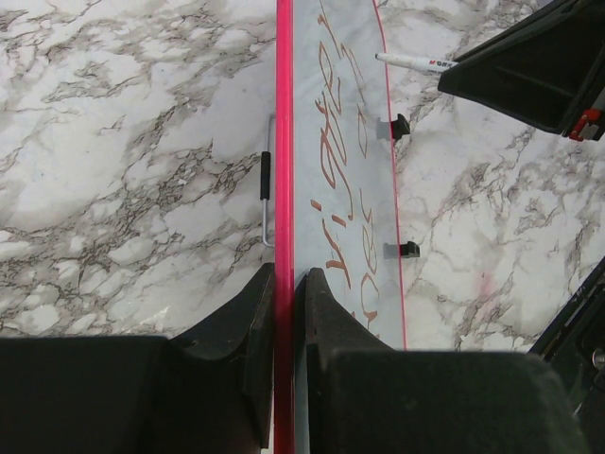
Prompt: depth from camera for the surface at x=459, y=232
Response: The depth is 46.0 cm.

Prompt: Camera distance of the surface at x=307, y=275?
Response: The depth is 13.6 cm.

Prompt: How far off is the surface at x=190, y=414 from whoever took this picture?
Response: Roughly 5.1 cm.

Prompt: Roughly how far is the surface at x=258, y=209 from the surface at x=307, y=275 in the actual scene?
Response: I'd say 26.6 cm.

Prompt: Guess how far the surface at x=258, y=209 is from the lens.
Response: Looks like 39.4 cm.

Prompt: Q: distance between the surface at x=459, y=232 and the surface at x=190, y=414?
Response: My estimate is 46.0 cm.

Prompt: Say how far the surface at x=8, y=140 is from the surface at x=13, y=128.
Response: The distance is about 1.3 cm.

